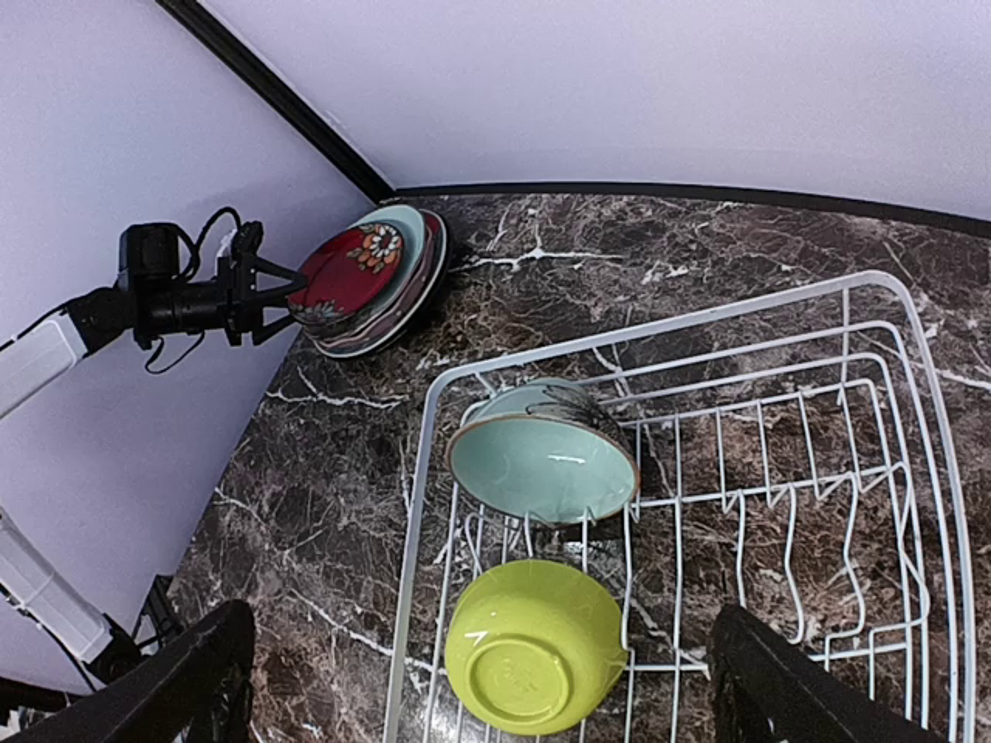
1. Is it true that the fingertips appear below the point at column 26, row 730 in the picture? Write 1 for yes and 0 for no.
0
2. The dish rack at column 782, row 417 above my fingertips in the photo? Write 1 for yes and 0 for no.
1
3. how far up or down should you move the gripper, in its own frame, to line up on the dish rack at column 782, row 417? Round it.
8 cm down
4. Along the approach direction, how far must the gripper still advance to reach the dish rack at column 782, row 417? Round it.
approximately 22 cm
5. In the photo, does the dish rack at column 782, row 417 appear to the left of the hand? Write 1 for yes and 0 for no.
0
